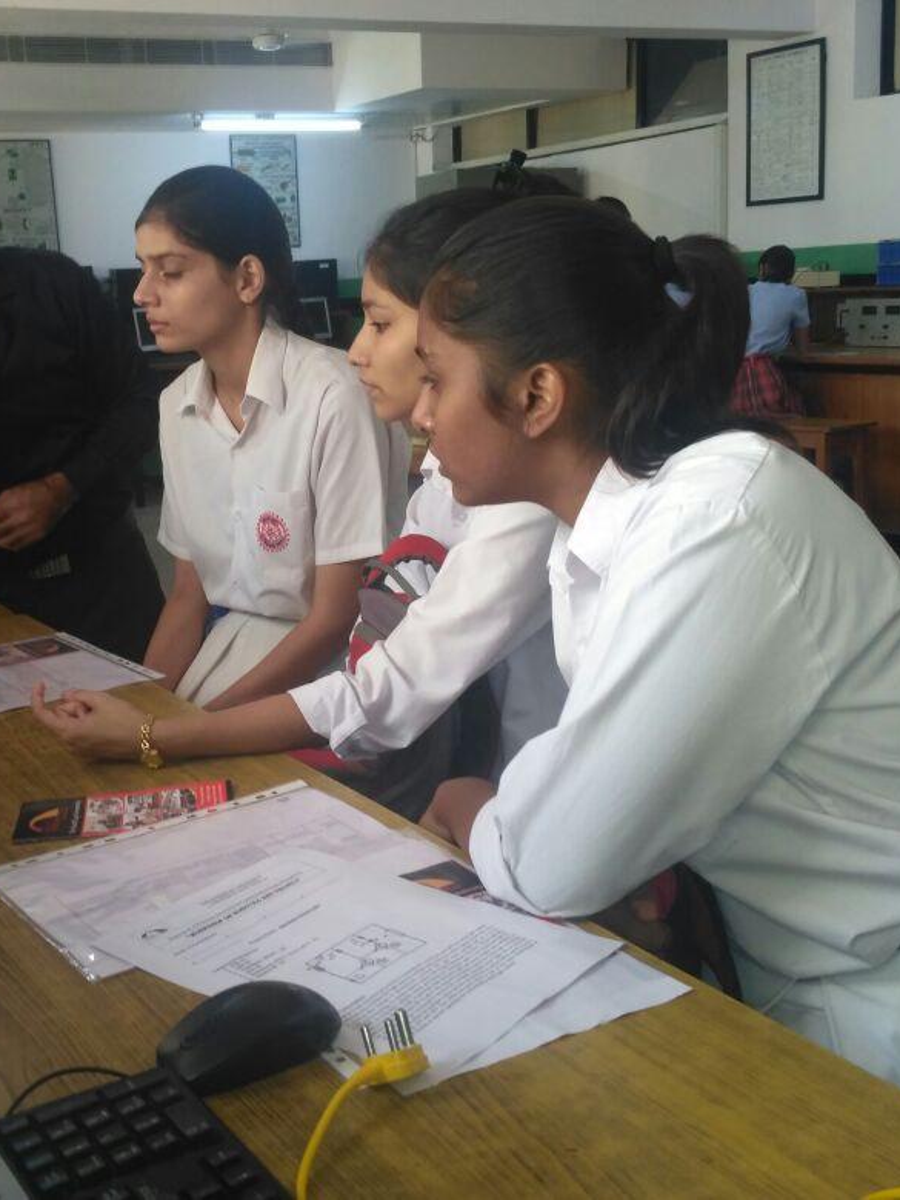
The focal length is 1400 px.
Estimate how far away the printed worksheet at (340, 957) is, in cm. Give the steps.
Edge pixels: (105, 944), (617, 948)
Physical size ≈ 36.4 cm
Size in the image = sqrt((617 - 105)^2 + (948 - 944)^2) = 512 px
Depth = focal length * physical size / size in the image = 1400 * 36.4 / 512 = 99.5 cm
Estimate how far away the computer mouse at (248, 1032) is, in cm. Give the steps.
Edge pixels: (160, 1067), (329, 1002)
Physical size ≈ 11.0 cm
Size in the image = sqrt((329 - 160)^2 + (1067 - 1002)^2) = 181 px
Depth = focal length * physical size / size in the image = 1400 * 11.0 / 181 = 85.1 cm
